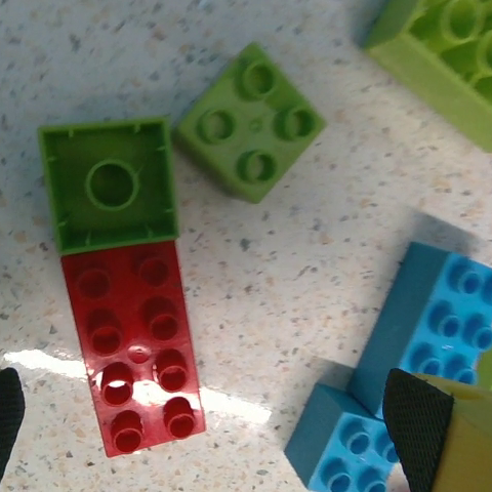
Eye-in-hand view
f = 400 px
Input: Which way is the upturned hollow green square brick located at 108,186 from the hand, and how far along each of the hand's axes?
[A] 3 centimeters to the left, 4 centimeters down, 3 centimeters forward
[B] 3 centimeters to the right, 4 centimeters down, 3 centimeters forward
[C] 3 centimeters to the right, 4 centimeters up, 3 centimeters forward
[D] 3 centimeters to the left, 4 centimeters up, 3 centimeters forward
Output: D
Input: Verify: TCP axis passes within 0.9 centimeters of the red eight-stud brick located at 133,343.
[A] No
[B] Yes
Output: A
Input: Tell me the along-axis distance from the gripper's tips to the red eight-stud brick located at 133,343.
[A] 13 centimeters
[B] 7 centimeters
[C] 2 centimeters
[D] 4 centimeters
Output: C
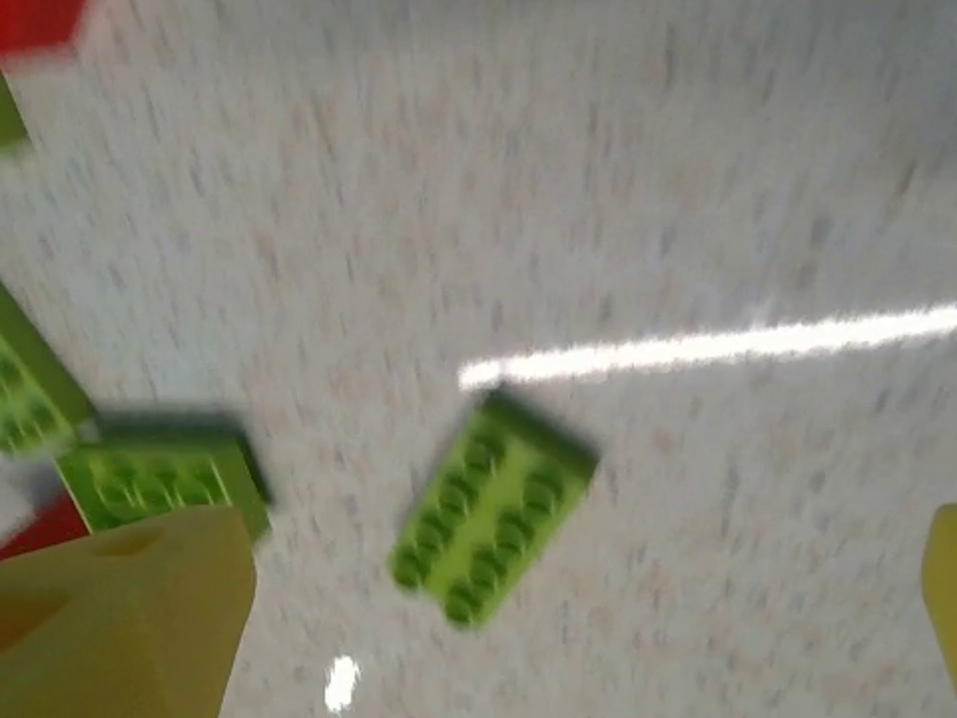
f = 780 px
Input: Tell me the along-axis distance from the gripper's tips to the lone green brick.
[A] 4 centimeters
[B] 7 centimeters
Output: B
